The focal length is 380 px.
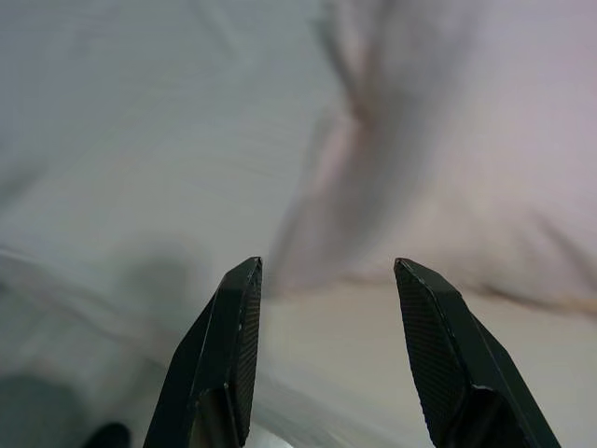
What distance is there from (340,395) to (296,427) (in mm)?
48

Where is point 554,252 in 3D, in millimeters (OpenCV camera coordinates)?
(169, 21, 252)

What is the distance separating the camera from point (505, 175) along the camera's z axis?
0.244m

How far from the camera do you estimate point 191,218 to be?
1.219ft

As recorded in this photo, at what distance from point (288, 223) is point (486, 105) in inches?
7.59

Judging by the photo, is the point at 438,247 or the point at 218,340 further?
the point at 438,247

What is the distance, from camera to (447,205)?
243 millimetres

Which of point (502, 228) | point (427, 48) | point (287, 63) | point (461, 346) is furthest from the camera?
point (287, 63)

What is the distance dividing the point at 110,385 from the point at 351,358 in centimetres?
42.9

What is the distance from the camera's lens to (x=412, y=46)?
32.6 centimetres

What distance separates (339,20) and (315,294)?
336 millimetres

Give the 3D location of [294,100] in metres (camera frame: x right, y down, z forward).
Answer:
(-0.006, -0.143, 0.452)

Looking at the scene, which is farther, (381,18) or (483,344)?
(381,18)

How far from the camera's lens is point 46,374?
619mm

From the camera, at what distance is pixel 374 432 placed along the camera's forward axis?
288mm

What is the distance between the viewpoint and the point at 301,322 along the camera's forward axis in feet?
1.047

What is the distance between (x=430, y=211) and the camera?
244 millimetres

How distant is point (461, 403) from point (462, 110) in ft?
0.767

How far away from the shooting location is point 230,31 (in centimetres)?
52.8

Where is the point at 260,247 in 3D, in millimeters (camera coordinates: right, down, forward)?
(-36, 25, 353)

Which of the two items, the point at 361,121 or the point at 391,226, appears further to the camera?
the point at 361,121

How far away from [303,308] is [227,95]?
28.0cm

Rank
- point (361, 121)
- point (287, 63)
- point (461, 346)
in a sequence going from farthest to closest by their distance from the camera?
point (287, 63) > point (361, 121) > point (461, 346)
